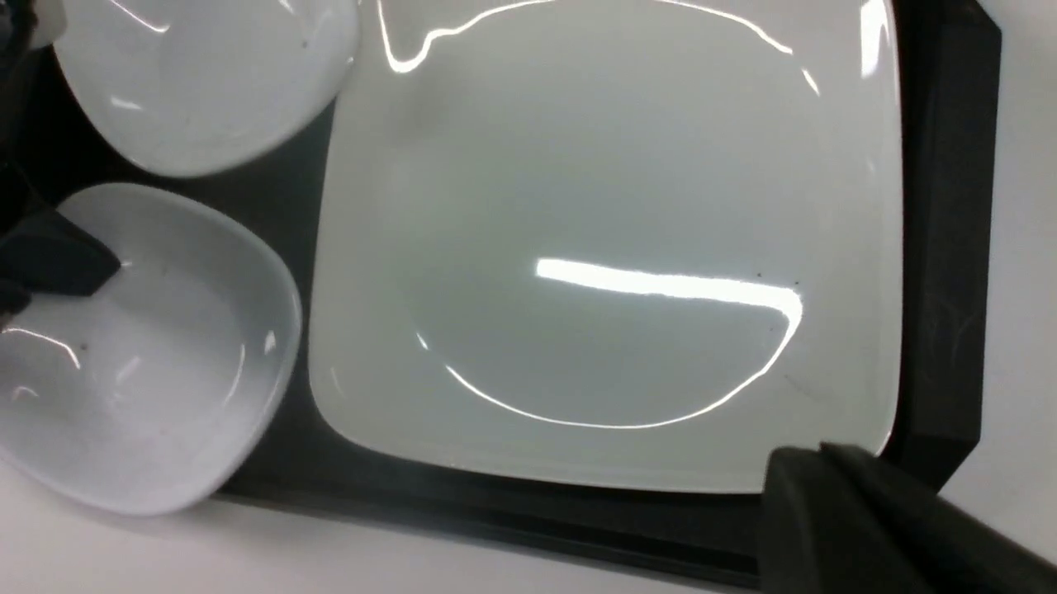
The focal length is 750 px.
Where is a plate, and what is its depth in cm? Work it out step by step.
Position in the image: (607, 291)
Opposite edges: (318, 246), (901, 246)
Size in pixels = 901 - 318 = 583 px
True size ≈ 25.2 cm
Depth = focal length × true size / size in pixels = 750 × 25.2 / 583 = 32.4 cm
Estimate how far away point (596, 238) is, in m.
0.329
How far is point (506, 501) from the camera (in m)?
0.308
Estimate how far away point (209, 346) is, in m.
0.327
